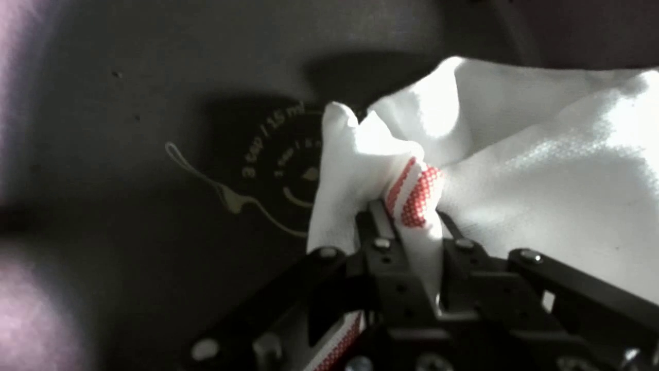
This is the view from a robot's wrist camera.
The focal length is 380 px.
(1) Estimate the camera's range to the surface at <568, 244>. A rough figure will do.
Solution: 7 in
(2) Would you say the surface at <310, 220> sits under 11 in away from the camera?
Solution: yes
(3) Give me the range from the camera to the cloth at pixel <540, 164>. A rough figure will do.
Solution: 7 in
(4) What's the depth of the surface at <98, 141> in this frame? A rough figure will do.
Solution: 6 in
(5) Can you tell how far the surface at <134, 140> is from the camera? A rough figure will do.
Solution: 6 in
